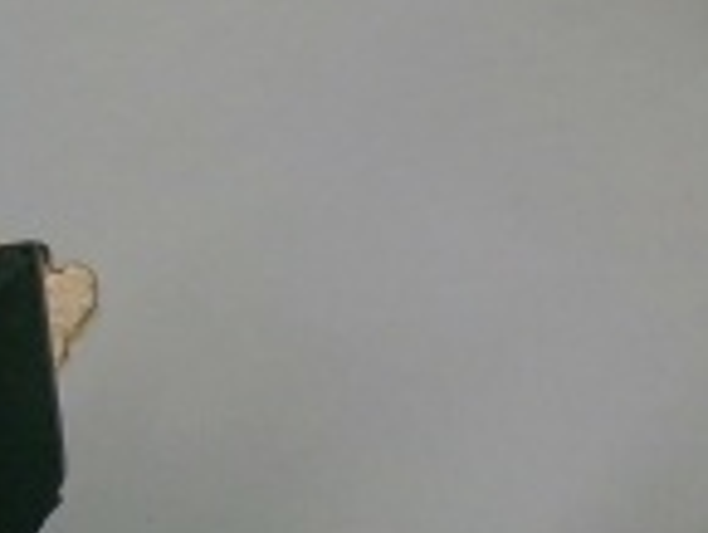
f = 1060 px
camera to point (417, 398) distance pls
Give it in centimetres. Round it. 19 cm
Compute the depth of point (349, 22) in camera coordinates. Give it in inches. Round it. 11 in
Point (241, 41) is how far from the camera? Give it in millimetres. 257 mm
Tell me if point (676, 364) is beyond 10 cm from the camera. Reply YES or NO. YES
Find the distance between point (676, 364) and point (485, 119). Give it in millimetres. 78 mm
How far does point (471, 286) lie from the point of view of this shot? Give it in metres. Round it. 0.21 m
